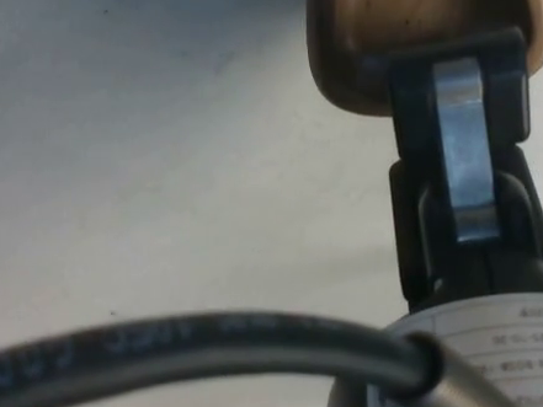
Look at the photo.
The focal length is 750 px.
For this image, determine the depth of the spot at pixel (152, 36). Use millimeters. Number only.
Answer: 268
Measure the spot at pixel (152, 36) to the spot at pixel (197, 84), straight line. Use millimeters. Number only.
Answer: 29
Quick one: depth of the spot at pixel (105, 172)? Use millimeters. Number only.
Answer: 306
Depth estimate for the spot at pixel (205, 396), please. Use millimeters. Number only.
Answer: 469
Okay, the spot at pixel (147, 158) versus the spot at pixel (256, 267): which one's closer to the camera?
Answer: spot at pixel (147, 158)
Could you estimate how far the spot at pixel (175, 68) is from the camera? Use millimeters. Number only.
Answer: 281
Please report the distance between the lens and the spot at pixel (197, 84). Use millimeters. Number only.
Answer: 291
